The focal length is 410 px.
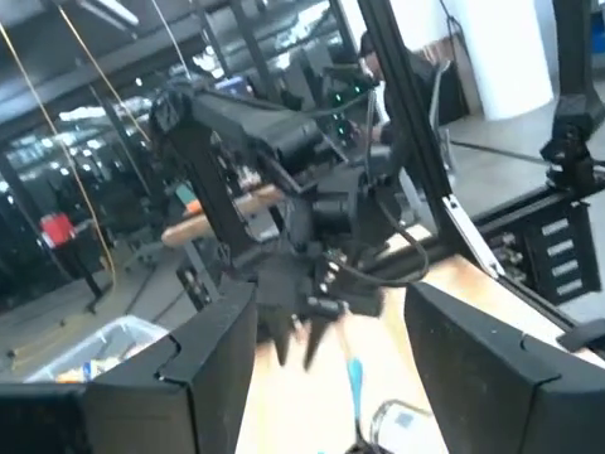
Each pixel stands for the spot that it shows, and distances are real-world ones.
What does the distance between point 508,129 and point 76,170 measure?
14.824 ft

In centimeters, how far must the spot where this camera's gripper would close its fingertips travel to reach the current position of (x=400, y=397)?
43.1

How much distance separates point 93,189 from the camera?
14.476 ft

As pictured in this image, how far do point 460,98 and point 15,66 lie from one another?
4859 millimetres

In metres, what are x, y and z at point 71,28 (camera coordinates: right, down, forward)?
(-2.325, -1.995, 4.067)

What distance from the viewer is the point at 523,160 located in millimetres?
3306

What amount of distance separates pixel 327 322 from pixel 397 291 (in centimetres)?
29.5

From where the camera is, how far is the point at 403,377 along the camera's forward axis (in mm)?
511

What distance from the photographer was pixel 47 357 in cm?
354.1

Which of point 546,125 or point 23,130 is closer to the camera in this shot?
point 546,125

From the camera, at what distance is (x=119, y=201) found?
446.4 cm

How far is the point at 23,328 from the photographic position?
4.379m

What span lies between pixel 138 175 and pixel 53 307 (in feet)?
6.002

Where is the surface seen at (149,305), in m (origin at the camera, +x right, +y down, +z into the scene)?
(-1.388, 0.714, 3.675)

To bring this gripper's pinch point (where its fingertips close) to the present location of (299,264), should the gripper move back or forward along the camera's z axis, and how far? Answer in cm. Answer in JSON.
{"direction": "forward", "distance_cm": 31.0}

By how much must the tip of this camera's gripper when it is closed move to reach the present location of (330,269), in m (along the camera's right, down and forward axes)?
(0.021, 0.025, 0.325)

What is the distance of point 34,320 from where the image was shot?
4485 mm

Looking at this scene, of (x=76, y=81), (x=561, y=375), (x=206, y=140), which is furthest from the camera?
(x=76, y=81)

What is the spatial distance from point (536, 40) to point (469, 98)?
0.922 meters

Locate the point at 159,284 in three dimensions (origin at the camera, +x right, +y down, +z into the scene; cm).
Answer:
(-145.5, 58.4, 413.2)

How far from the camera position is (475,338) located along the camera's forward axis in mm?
73

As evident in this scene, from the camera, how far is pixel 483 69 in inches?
169.11

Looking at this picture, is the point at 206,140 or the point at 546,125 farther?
the point at 546,125

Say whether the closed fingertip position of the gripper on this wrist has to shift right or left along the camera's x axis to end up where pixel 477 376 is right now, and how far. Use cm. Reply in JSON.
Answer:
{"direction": "right", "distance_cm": 2.2}

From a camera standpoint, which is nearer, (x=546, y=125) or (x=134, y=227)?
(x=546, y=125)

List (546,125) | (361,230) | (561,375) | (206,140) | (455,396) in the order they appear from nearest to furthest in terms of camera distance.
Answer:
(561,375) → (455,396) → (361,230) → (206,140) → (546,125)

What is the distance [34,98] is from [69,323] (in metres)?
2.335
